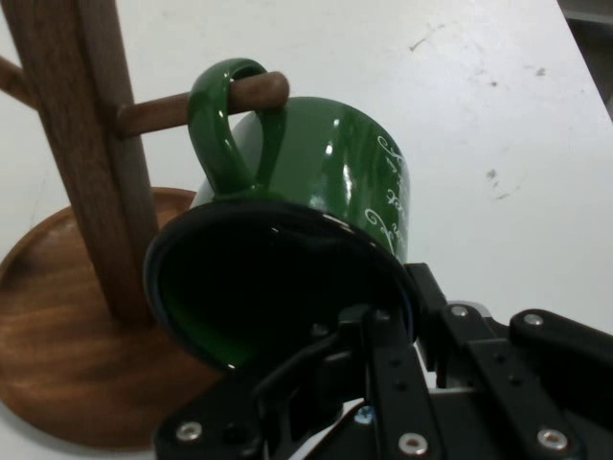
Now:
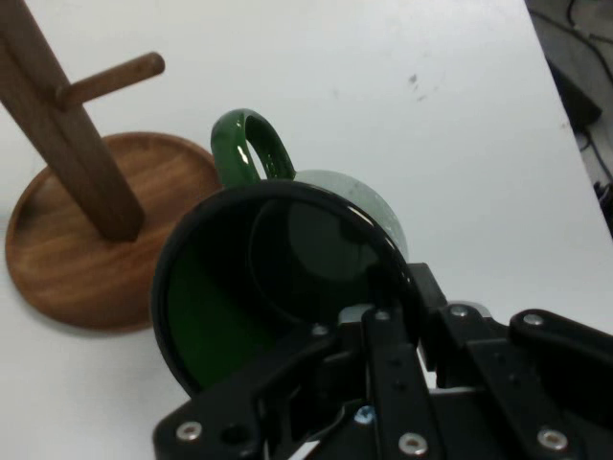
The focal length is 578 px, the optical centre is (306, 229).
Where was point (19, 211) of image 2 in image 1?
[8, 266]
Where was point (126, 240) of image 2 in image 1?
[143, 323]
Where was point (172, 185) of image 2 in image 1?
hidden
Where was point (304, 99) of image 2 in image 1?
hidden
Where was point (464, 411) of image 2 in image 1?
on the gripper
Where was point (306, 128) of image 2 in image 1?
hidden
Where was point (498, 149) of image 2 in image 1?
[594, 269]
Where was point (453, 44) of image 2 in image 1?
[534, 144]
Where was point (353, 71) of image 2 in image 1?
[424, 155]
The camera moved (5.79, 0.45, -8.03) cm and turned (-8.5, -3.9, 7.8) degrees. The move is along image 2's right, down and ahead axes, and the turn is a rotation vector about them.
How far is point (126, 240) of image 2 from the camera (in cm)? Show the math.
Match in image 1: (143, 323)
Lens distortion: small
Without the rotation = (143, 323) rotated by (8.5, 3.9, -7.8) degrees = (195, 254)
Disparity in x = 195 - 126 = 69 px
Pixels from centre = 195 - 306 = -111 px
Depth = (focal length · move right - pixels from centre · move ahead) / disparity = (578 · 5.79 - (-111) · (-8.03)) / 69 = (3346.62 - 891.33) / 69 = 2455.29 / 69 = 35.6 cm
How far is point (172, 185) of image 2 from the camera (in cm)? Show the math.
Match in image 1: hidden, so can't triangulate
Depth ≈ 38.0 cm
